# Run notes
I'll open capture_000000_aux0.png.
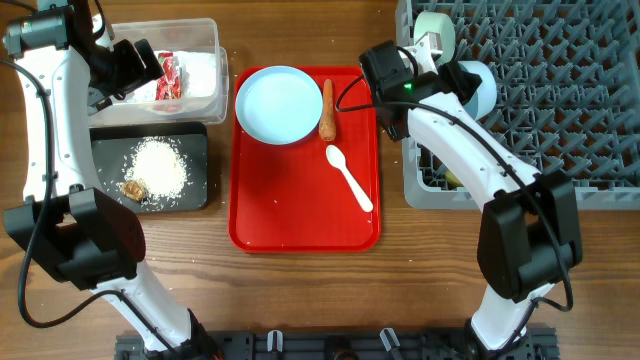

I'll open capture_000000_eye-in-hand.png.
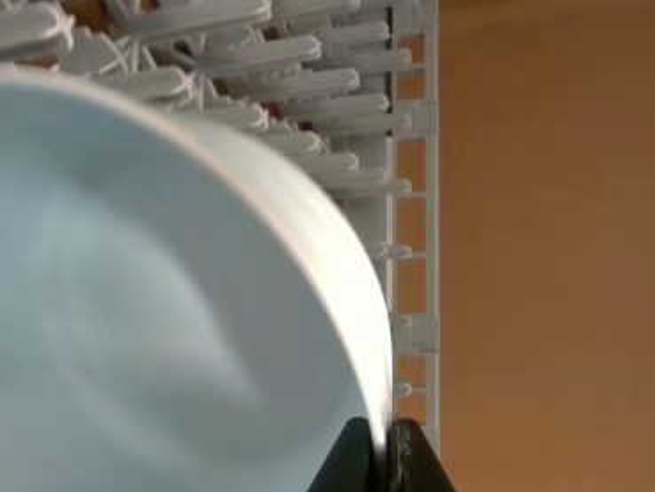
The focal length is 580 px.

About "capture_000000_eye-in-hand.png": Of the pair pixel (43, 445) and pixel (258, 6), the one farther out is pixel (258, 6).
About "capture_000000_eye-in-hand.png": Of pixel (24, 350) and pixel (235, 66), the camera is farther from pixel (235, 66).
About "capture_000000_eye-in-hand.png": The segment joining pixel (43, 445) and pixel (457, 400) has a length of 0.550 meters.
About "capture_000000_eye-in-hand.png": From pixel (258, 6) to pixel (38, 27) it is 0.120 meters.
